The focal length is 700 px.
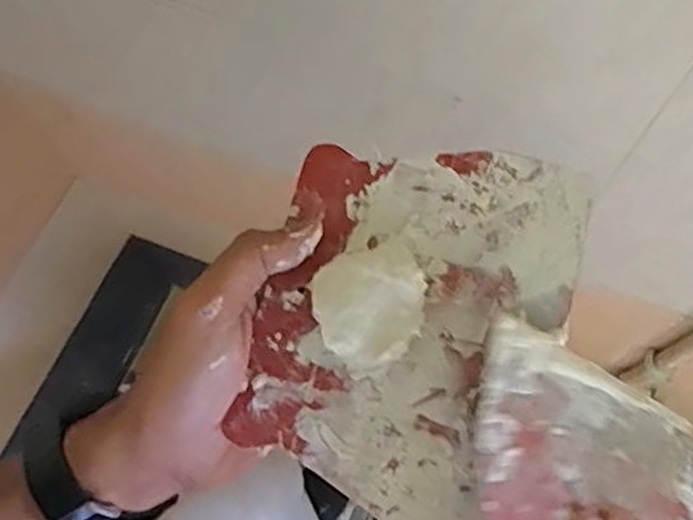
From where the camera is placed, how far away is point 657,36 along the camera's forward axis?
1.312ft

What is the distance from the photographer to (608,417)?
316 mm

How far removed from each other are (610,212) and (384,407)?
36.5 centimetres

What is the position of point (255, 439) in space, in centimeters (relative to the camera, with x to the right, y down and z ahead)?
(-3.7, 7.3, 28.8)

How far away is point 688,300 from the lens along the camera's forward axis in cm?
69.0

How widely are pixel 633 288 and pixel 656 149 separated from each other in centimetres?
24.3

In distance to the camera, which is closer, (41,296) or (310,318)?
(310,318)

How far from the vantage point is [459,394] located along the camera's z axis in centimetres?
29.2

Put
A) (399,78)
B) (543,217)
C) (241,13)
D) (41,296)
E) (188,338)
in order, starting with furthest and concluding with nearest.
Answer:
1. (41,296)
2. (241,13)
3. (399,78)
4. (543,217)
5. (188,338)

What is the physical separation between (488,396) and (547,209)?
0.098 metres

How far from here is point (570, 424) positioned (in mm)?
295

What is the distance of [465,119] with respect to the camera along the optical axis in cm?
54.9

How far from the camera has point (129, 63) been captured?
0.789m

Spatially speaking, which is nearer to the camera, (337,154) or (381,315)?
(381,315)

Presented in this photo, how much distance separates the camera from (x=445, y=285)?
305 millimetres

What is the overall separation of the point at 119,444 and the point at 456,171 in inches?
7.36

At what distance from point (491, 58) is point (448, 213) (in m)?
0.213

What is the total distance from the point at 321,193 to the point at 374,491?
0.131m

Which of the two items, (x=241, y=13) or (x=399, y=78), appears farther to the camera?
(x=241, y=13)

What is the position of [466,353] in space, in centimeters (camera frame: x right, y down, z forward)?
(5.2, 4.0, 29.7)

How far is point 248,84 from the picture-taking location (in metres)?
0.834

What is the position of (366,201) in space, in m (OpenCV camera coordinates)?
(0.009, -0.027, 0.317)

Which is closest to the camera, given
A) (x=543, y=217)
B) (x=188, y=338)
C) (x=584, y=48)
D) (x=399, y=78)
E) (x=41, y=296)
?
(x=188, y=338)
